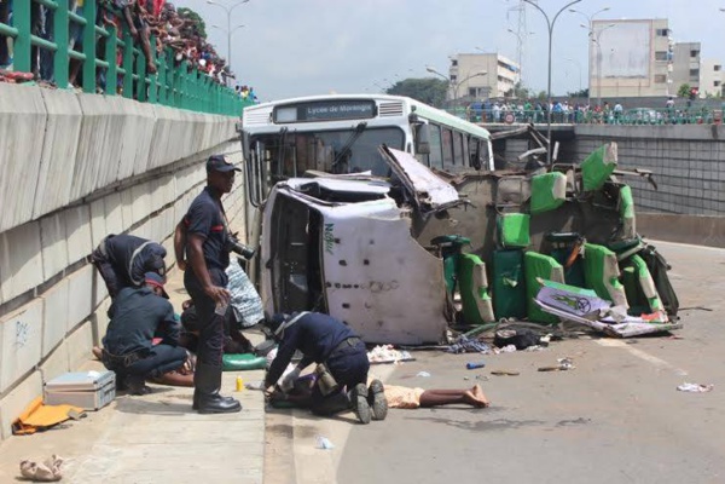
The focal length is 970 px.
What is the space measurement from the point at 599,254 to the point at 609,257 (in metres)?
0.13

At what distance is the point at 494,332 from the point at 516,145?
5982cm

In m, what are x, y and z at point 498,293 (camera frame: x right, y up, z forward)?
(1.73, -0.66, 12.41)

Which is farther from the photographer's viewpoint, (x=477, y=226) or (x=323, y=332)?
(x=477, y=226)

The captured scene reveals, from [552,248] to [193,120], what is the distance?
7613 millimetres

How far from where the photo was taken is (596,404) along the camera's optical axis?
344 inches

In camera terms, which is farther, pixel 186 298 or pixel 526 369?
pixel 186 298

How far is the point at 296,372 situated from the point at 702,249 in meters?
20.9

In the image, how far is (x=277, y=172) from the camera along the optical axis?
14297 mm

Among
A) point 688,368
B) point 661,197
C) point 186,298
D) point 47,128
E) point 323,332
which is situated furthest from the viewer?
point 661,197

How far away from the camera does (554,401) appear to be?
29.4ft

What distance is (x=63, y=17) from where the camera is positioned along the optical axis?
836 cm

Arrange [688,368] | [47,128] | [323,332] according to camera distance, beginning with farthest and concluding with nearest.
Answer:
[688,368], [323,332], [47,128]

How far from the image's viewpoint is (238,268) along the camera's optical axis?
11688mm

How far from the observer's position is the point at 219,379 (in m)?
7.29

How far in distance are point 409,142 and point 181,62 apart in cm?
669

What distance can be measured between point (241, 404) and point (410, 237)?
4030 millimetres

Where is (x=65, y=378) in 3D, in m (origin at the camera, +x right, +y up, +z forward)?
(-2.18, -1.00, 7.15)

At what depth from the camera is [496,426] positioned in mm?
8094

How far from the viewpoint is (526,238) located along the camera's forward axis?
12.4 m

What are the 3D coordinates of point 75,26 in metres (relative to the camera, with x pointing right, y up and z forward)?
(-2.75, 2.07, 9.34)

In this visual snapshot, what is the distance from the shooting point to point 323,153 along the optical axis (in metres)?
14.0

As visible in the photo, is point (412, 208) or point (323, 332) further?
point (412, 208)
